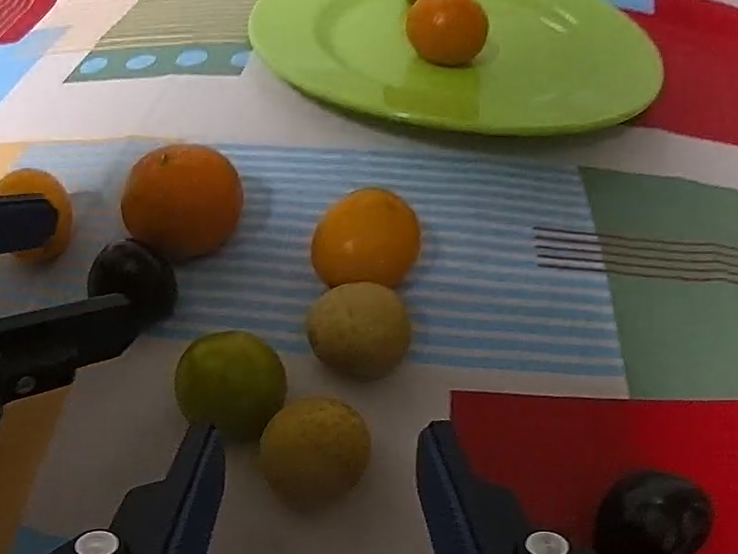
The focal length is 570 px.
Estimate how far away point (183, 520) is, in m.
0.083
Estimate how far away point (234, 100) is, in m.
0.254
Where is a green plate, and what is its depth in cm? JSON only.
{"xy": [567, 64], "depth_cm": 25.7}
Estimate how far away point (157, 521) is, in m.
0.081
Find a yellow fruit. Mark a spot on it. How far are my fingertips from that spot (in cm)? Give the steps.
Where the fingertips would meet: pixel (325, 440), depth ≈ 12.9 cm
Yellow fruit: pixel (313, 446), depth ≈ 12.4 cm
Forward = object depth - fingertip depth = 12.4 - 12.9 = -0.5 cm
Right of the fingertips ≈ -0.3 cm
Down from the fingertips ≈ 0.0 cm
Total distance = sqrt(forward^2 + right^2 + down^2) = sqrt((-0.5)^2 + (-0.3)^2 + 0.0^2) = 0.6 cm
